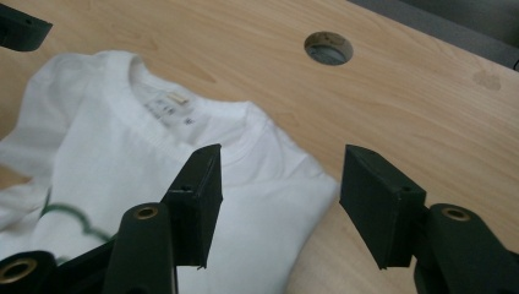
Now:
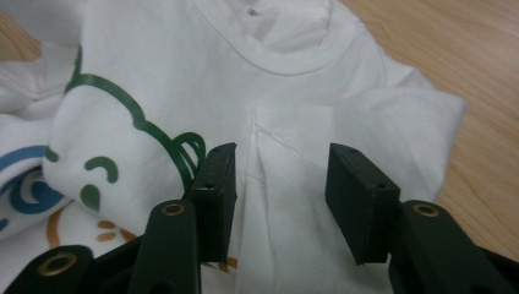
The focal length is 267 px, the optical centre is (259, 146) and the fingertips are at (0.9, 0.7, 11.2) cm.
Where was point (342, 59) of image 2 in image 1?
[252, 152]
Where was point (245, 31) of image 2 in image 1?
[178, 139]
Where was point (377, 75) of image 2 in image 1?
[277, 164]
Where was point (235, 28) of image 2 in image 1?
[169, 141]
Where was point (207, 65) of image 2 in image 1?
[143, 173]
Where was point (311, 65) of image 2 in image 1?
[231, 158]
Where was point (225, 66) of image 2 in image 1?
[160, 171]
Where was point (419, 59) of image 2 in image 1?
[321, 139]
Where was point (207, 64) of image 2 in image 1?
[143, 173]
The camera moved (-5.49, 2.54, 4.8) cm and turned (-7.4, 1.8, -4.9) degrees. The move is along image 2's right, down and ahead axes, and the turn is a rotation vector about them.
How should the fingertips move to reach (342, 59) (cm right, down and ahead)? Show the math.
Match in image 1: (252, 152)
Lens distortion: small
Corrected for the turn = (252, 152) rotated by (7.4, -1.8, 4.9) degrees = (245, 116)
Parallax in x = 245 - 342 = -97 px
Pixels from centre = 245 - 259 = -14 px
Depth = (focal length · move right - pixels from centre · move ahead) / parallax = (267 · (-5.49) - (-14) · 4.8) / (-97) = (-1465.83 - (-67.2)) / (-97) = -1398.63 / (-97) = 14.4 cm
Right of the camera = (x - centre x) · depth / focal length = (342 - 259) · 14.4 / 267 = 4.5 cm
Down from the camera = (y - centre y) · depth / focal length = (59 - 146) · 14.4 / 267 = -4.7 cm
From the fingertips = (right, down, depth) - fingertips = (4.5, -4.7, 14.4) - (0.9, 0.7, 11.2) = (3.6, -5.4, 3.2) cm
Is that point where the fingertips would close? no
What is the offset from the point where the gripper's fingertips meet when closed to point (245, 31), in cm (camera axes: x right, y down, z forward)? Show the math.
Match in image 1: (178, 139)
Lens distortion: small
Corrected for the turn = (178, 139) rotated by (7.4, -1.8, 4.9) degrees = (170, 96)
Parallax in x = 170 - 245 = -75 px
Pixels from centre = 170 - 259 = -89 px
Depth = (focal length · move right - pixels from centre · move ahead) / parallax = (267 · (-5.49) - (-89) · 4.8) / (-75) = (-1465.83 - (-427.2)) / (-75) = -1038.63 / (-75) = 13.8 cm
Right of the camera = (x - centre x) · depth / focal length = (245 - 259) · 13.8 / 267 = -0.7 cm
Down from the camera = (y - centre y) · depth / focal length = (31 - 146) · 13.8 / 267 = -5.9 cm
From the fingertips = (right, down, depth) - fingertips = (-0.7, -5.9, 13.8) - (0.9, 0.7, 11.2) = (-1.6, -6.6, 2.6) cm
Is that point where the fingertips would close? no
